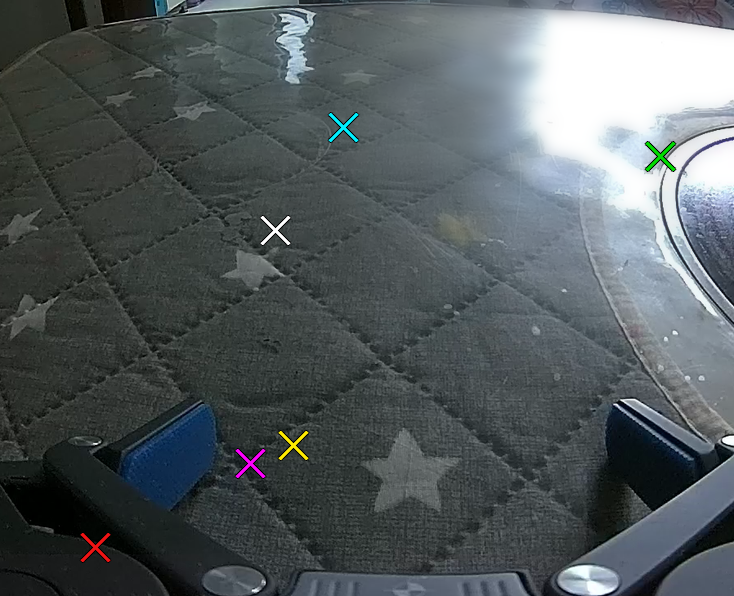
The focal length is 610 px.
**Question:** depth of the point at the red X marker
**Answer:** 0.068 metres

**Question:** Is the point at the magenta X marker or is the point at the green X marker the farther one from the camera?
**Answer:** the point at the green X marker

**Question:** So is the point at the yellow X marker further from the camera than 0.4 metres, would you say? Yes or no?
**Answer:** no

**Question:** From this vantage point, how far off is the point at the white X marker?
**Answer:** 0.237 metres

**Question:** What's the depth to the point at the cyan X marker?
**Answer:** 0.301 metres

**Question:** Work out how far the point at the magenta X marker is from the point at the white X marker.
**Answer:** 0.106 metres

